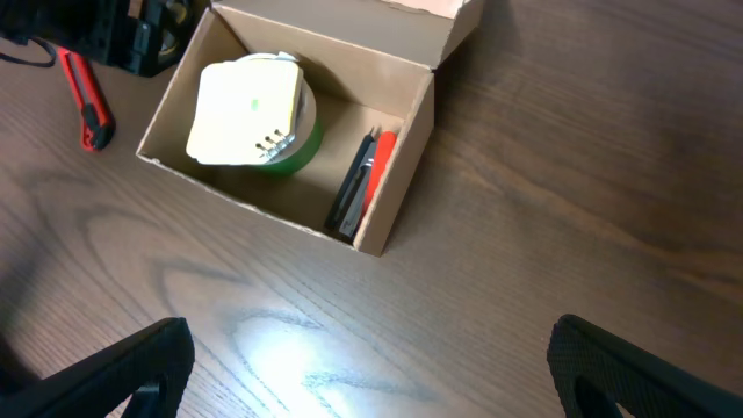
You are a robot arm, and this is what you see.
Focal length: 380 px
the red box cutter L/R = left
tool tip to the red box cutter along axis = 0.33 metres
